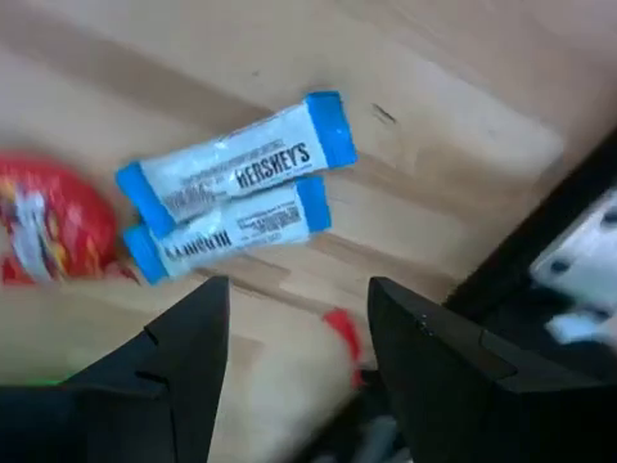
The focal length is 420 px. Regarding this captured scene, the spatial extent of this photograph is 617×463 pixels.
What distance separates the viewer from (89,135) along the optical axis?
160 mm

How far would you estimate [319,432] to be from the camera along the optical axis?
314 mm

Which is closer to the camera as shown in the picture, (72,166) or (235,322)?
(72,166)

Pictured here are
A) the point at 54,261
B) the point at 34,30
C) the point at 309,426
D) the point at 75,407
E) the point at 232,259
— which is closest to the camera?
the point at 75,407

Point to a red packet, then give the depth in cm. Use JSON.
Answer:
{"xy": [48, 232], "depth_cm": 15.3}

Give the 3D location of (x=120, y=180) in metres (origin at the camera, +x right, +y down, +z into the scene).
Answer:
(-0.075, -0.020, 0.160)

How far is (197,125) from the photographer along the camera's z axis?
164mm

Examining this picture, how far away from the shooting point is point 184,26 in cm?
14.3

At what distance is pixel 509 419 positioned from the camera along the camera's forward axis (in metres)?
0.057

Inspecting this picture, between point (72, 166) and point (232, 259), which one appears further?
point (232, 259)

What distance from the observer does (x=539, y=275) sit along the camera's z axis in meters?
0.224

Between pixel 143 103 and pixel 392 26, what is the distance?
0.319 ft

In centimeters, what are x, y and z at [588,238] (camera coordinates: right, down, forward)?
(13.0, 0.3, 20.7)

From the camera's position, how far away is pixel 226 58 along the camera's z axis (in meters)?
0.151

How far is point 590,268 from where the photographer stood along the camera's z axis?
0.218 meters

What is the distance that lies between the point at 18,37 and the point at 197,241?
100 millimetres

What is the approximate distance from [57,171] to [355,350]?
0.627 ft

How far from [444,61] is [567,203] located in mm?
98
